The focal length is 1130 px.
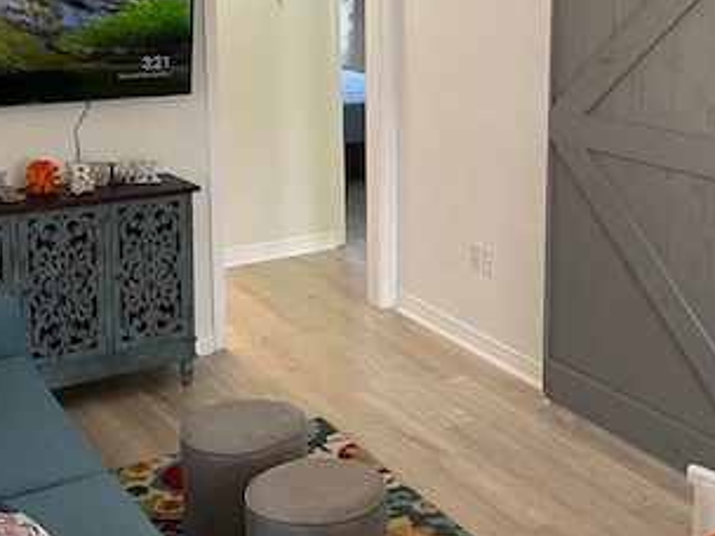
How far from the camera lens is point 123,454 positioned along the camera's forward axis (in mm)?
4199

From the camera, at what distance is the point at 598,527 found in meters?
3.61

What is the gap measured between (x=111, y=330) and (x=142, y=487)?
2.82 feet

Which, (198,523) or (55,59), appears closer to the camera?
(198,523)

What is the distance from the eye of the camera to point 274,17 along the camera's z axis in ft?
20.8

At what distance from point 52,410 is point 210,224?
5.85 feet

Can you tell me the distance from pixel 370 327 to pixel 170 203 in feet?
4.33

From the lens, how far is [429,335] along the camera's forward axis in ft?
17.6

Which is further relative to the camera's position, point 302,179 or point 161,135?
point 302,179

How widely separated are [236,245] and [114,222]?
2.10 metres

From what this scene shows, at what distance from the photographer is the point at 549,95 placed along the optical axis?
4305 mm

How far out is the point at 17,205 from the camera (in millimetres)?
4347

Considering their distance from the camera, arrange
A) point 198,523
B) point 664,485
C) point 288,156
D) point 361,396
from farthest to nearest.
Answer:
point 288,156, point 361,396, point 664,485, point 198,523

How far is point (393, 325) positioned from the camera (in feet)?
18.1

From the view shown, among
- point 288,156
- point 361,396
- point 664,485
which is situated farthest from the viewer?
point 288,156

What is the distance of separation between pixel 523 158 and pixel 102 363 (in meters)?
1.87

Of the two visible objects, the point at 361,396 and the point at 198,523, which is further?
the point at 361,396

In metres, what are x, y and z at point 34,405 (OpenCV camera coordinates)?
(-0.94, 0.40, 3.42)

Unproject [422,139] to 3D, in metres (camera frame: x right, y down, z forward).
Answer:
(0.31, -0.61, 5.30)

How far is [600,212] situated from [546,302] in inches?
21.6

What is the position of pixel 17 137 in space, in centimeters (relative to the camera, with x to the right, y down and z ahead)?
(-135, -53, 458)

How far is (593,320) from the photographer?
4.25 meters

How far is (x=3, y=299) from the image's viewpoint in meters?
3.88
